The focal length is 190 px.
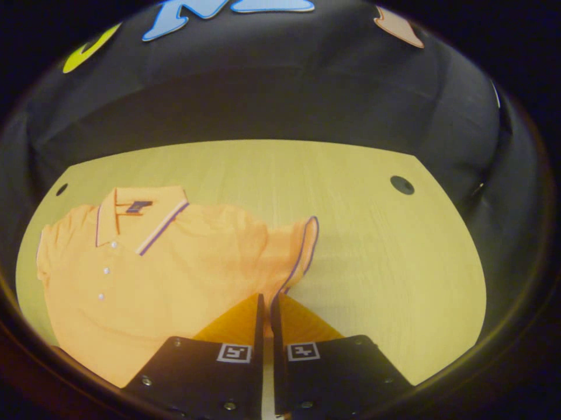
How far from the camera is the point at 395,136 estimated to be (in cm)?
34.5

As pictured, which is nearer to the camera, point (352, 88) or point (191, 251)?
point (191, 251)

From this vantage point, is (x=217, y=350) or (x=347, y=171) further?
(x=347, y=171)

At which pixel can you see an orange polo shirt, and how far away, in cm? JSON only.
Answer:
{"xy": [167, 273], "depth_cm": 16.0}

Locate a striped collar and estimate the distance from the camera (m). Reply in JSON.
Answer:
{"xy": [143, 217], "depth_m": 0.209}

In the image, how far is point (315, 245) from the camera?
0.196 meters

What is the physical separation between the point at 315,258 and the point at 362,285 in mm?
60

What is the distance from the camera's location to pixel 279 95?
0.941 feet

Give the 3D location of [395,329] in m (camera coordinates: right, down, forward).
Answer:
(0.117, 0.131, 0.121)

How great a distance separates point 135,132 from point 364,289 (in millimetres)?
537

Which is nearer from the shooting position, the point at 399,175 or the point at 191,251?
the point at 191,251

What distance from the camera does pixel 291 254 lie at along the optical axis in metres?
0.182

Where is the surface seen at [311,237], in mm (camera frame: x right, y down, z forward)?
(33, 32, 194)

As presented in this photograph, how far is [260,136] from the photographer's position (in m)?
0.366

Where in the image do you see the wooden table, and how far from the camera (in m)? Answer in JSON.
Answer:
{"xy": [370, 245], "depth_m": 0.197}

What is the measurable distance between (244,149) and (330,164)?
0.544ft

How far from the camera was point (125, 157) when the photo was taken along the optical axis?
0.334 meters

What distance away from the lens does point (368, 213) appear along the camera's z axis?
0.763 ft

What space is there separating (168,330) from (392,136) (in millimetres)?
535

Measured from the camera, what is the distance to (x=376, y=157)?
343 millimetres
